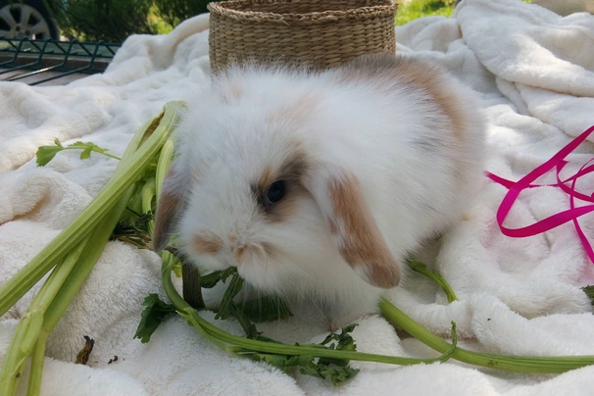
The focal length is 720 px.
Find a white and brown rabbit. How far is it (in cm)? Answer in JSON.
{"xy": [321, 176], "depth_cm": 34.0}
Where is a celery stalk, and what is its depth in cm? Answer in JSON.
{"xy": [272, 346], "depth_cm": 34.7}
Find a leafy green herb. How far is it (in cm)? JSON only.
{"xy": [320, 364], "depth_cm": 34.8}
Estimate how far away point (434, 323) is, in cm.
38.9
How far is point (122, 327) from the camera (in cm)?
39.2
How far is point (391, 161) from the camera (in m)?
0.38
